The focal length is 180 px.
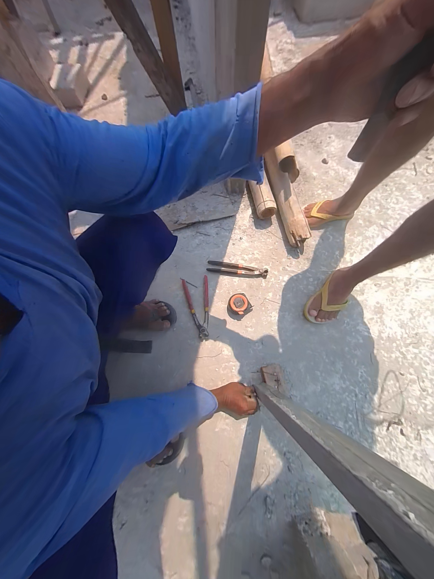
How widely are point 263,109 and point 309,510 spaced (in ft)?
2.632

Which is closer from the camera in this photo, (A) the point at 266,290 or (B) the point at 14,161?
(B) the point at 14,161

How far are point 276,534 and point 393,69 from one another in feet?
2.685

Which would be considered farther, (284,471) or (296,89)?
(284,471)

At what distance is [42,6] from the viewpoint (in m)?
1.053

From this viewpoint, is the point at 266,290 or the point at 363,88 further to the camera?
the point at 266,290

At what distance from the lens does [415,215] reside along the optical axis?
41.2 centimetres

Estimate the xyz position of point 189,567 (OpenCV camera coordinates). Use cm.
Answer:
(-6.8, 68.0, 45.1)

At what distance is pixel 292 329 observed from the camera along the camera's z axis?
607 millimetres

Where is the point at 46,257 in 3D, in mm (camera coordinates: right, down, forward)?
(-171, -32, 185)

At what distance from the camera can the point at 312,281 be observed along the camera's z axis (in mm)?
655

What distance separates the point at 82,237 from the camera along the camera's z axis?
35.0 cm

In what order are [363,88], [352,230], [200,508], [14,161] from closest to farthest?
[14,161] < [363,88] < [200,508] < [352,230]

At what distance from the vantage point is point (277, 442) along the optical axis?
19.90 inches

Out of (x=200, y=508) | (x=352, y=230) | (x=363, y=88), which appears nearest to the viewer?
(x=363, y=88)

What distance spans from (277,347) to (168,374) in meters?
0.357

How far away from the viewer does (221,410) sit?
541 mm

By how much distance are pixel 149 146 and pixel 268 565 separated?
0.868 m

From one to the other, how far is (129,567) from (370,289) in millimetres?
1068

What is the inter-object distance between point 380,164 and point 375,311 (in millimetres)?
437

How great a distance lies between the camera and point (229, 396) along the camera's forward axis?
0.496m

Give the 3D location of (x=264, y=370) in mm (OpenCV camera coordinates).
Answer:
(140, 238, 543)

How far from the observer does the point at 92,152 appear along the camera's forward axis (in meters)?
0.202
